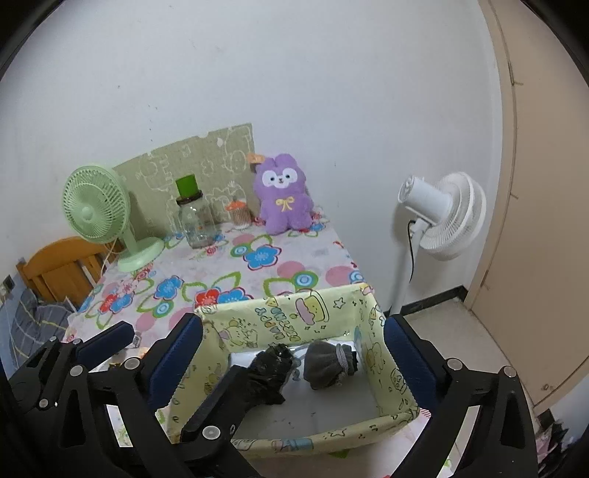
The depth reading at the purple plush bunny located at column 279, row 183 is 54 centimetres.
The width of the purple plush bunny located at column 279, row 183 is 12 centimetres.
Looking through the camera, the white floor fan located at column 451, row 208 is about 53 centimetres away.
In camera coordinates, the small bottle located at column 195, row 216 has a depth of 52 centimetres.
